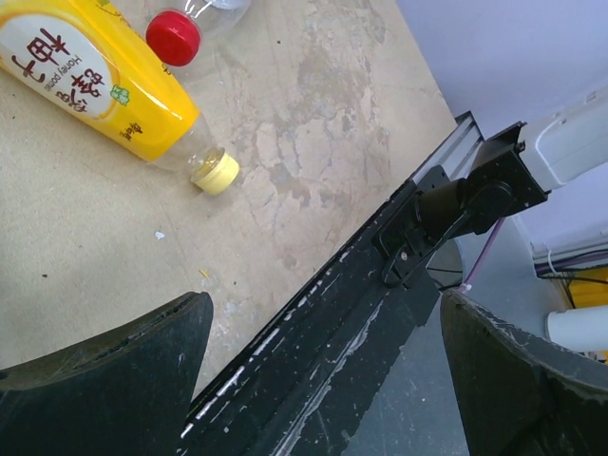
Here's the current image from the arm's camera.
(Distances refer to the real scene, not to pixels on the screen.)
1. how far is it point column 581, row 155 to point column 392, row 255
194 millimetres
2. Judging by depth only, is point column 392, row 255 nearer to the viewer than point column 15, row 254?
No
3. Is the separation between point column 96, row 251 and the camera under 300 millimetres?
Yes
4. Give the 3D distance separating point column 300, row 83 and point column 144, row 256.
238 millimetres
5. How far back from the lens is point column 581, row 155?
332 millimetres
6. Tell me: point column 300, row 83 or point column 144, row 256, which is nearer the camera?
Point column 144, row 256
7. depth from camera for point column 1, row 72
244 millimetres
